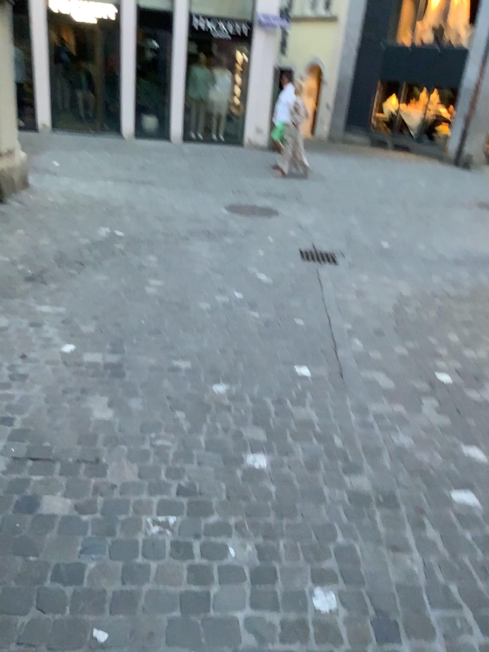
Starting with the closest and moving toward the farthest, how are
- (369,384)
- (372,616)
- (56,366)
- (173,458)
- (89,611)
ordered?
(89,611) → (372,616) → (173,458) → (56,366) → (369,384)

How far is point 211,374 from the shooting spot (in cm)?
303

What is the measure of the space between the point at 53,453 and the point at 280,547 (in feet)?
3.23

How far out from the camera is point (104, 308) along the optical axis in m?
3.84

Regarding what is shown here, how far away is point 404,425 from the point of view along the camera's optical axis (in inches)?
107

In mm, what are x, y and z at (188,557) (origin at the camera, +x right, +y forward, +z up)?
(-179, 1751, -775)

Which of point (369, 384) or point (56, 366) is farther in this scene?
point (369, 384)

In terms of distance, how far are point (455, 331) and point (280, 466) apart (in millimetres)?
2395

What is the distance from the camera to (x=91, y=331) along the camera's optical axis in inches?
135

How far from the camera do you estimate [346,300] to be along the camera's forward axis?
15.1 ft

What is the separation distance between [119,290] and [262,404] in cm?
192

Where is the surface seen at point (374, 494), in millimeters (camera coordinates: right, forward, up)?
(526, 2168, -704)

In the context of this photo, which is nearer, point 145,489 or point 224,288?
point 145,489

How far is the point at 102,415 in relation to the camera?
249cm

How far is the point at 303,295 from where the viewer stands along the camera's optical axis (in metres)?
4.59

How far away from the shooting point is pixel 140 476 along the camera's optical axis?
2113mm

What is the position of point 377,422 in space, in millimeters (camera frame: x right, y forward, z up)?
(672, 2719, -524)

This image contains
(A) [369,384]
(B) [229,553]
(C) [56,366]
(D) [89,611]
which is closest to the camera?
(D) [89,611]

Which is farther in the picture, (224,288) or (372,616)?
(224,288)

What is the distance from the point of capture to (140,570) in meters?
1.68

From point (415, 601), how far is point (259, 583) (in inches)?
19.3

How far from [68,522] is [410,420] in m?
1.73

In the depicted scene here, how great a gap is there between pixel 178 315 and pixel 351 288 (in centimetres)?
184
